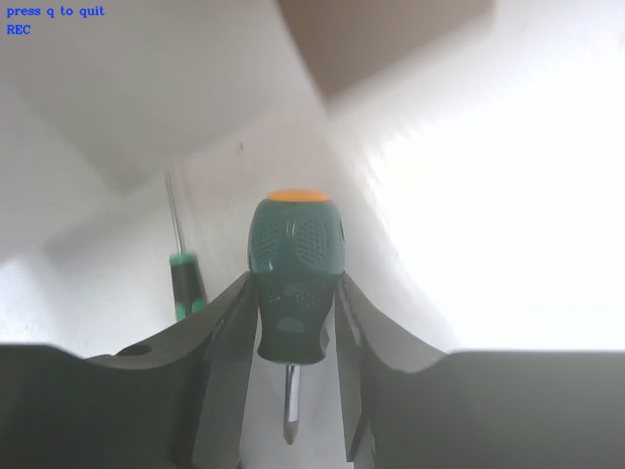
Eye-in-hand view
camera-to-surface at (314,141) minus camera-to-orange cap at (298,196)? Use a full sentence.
Taking the orange cap at (298,196) as the reference, the surface at (314,141) is farther away by 0.02 m.
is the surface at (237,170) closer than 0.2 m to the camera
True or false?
True
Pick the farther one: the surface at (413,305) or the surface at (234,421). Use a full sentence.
Measured from the camera, the farther of the surface at (413,305) and the surface at (234,421) is the surface at (413,305).
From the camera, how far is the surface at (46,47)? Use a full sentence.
The surface at (46,47) appears at a camera distance of 0.16 m.
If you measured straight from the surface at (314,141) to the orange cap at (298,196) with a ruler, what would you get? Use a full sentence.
A string stretched from the surface at (314,141) to the orange cap at (298,196) would measure 0.03 m.
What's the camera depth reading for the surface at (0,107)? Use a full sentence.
The surface at (0,107) has a depth from the camera of 0.17 m.
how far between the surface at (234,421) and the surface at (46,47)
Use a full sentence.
The Euclidean distance from the surface at (234,421) to the surface at (46,47) measures 0.17 m.
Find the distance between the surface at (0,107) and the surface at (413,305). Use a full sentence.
The straight-line distance between the surface at (0,107) and the surface at (413,305) is 0.20 m.
